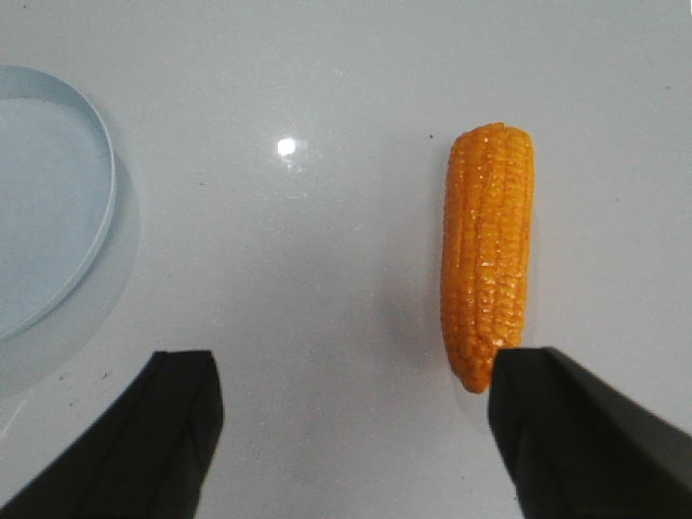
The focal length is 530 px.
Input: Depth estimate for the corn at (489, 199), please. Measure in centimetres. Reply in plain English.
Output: In camera coordinates, the corn at (489, 199) has a depth of 25.8 cm.
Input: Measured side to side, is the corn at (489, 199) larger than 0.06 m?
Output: No.
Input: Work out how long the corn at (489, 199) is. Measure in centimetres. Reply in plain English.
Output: The actual length of the corn at (489, 199) is close to 13.4 cm.
